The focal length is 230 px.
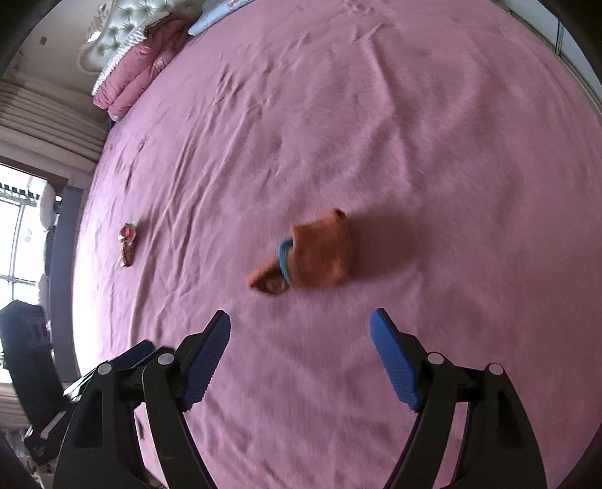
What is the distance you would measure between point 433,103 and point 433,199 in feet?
0.333

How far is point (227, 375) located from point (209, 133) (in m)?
0.334

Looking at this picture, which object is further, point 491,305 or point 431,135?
point 431,135

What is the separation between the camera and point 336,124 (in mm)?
200

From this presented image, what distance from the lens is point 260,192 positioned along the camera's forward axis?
9.09 inches

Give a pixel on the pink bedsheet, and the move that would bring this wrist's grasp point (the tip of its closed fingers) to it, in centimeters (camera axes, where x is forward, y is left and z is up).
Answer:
(414, 151), offset (3.2, -9.4, 12.1)

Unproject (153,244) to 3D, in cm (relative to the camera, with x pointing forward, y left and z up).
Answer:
(32.3, 23.9, 1.2)

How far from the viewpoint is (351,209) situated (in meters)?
0.182

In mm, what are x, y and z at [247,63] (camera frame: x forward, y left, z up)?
(307, 97, 342)

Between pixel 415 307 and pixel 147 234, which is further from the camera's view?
pixel 147 234

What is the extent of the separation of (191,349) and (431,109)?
248mm

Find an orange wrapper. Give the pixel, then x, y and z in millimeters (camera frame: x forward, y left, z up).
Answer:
(309,256), at (153, -6, -3)

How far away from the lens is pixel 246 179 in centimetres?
24.3

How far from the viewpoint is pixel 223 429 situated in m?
0.206

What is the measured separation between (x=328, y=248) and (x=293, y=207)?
0.075 meters

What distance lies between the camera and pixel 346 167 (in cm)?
18.9

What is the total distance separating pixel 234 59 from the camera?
338 mm

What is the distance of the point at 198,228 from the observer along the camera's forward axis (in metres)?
0.271

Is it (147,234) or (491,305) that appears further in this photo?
(147,234)
